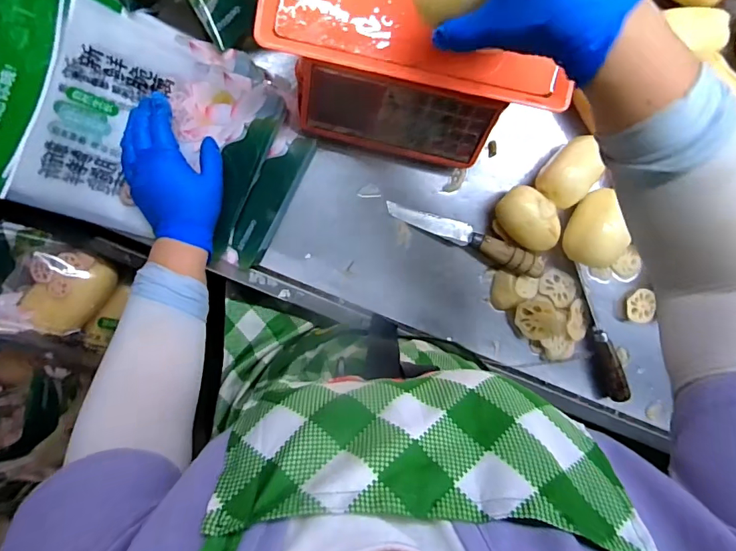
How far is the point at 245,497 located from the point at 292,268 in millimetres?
338

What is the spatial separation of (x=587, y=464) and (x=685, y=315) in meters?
0.138

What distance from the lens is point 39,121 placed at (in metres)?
0.479

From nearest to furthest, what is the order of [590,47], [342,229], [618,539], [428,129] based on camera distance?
[618,539] < [590,47] < [428,129] < [342,229]

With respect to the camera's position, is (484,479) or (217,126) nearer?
(484,479)

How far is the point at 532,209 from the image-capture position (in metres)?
0.517

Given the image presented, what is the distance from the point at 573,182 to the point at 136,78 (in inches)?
20.04

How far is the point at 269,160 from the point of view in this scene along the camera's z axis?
508 millimetres

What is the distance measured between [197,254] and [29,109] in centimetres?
24.8

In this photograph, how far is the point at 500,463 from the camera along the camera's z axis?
0.239 m

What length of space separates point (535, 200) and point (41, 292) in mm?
598

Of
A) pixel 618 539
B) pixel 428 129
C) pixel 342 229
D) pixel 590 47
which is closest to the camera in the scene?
pixel 618 539

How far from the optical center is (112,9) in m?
0.473

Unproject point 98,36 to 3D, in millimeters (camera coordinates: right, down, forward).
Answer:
(-289, -257, 476)

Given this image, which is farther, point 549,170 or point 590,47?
point 549,170

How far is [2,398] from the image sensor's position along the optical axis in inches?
22.91

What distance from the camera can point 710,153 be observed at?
26.5 cm

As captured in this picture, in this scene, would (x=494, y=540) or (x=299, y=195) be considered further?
(x=299, y=195)

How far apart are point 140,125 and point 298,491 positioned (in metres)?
0.406

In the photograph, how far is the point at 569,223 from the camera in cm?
54.9

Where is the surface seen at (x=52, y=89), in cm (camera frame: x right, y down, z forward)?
(-33.9, -19.9, 47.6)

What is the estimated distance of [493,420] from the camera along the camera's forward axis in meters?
0.265

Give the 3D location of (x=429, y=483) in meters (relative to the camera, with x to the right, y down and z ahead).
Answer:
(0.032, 0.109, 0.232)
